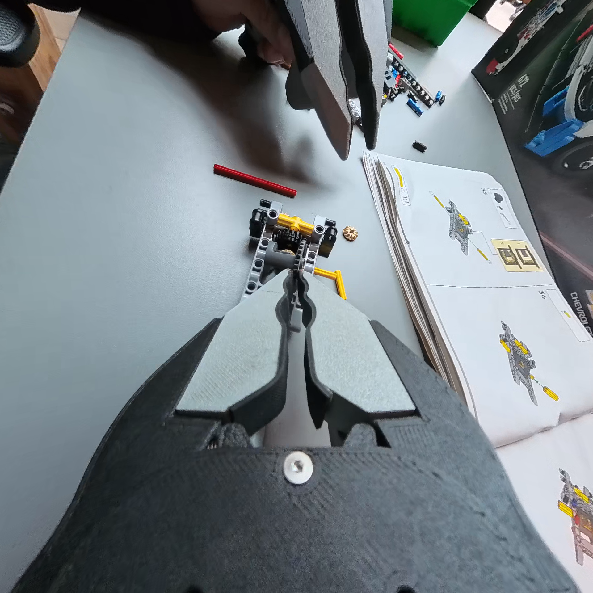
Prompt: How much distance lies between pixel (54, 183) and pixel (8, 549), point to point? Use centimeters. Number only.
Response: 17.3

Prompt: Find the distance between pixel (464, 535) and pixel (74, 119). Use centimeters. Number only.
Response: 26.2

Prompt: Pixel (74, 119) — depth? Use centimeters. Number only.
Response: 16.2

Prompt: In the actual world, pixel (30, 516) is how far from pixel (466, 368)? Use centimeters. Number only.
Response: 24.3

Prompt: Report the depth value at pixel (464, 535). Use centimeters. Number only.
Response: 4.2

